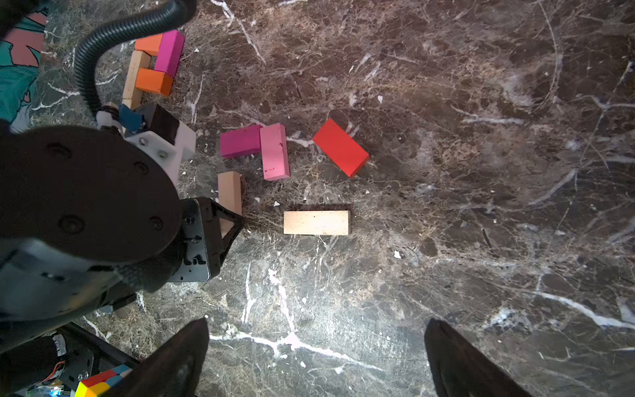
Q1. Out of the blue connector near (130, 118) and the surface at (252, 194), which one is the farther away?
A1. The surface at (252, 194).

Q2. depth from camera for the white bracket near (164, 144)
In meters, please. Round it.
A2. 0.19 m.

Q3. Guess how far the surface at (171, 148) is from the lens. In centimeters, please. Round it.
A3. 20 cm.

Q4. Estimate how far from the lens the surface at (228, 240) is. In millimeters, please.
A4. 252 mm.

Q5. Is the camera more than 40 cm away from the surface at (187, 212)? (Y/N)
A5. N.

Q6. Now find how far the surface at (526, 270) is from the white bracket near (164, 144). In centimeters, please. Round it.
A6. 33 cm.

